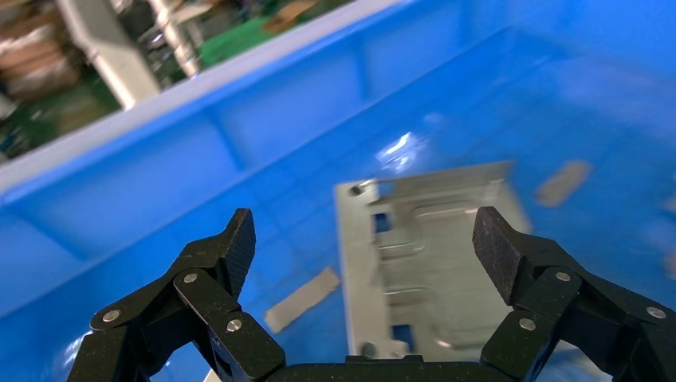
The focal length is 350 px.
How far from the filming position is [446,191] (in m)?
0.255
